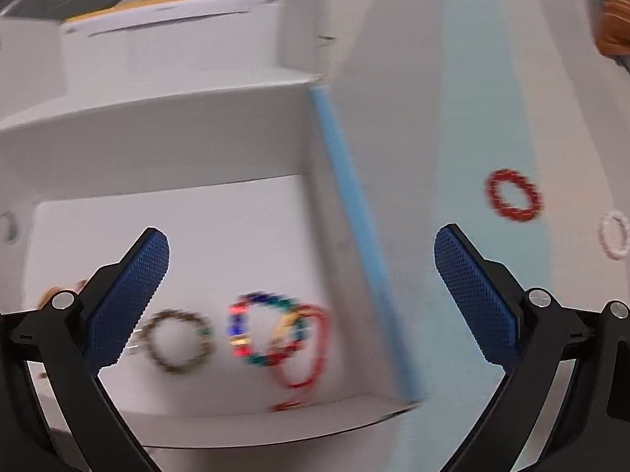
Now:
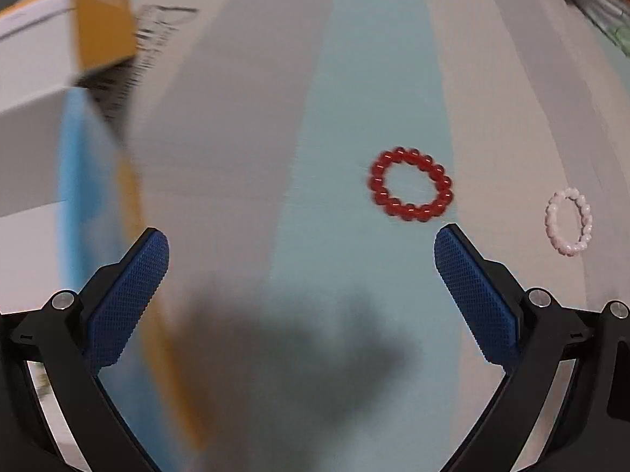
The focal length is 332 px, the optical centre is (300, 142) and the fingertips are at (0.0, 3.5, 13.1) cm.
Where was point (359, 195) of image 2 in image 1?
[480, 200]
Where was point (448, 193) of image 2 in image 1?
[537, 203]
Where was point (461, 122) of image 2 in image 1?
[542, 155]
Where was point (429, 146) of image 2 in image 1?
[524, 169]
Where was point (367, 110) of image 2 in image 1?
[480, 139]
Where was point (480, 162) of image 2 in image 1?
[556, 185]
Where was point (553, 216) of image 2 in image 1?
[605, 229]
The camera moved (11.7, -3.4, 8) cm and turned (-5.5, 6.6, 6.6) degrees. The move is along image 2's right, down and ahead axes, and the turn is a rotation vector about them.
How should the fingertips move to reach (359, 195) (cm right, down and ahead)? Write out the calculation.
Match in image 1: (480, 200)
Lens distortion: too large to triangulate
Depth ≈ 26.7 cm
Right of the camera ≈ 4.9 cm
Down from the camera ≈ 4.4 cm
Offset = (right, down, depth) - fingertips = (4.9, 4.4, 26.7) - (0.0, 3.5, 13.1) = (4.9, 0.9, 13.6) cm
Would closing now pinch that exact spot? no
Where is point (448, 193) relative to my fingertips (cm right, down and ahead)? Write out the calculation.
Match in image 1: (537, 203)
Lens distortion: too large to triangulate
Depth ≈ 26.2 cm
Right of the camera ≈ 12.7 cm
Down from the camera ≈ 4.4 cm
Offset = (right, down, depth) - fingertips = (12.7, 4.4, 26.2) - (0.0, 3.5, 13.1) = (12.7, 0.9, 13.1) cm
Would closing now pinch that exact spot? no
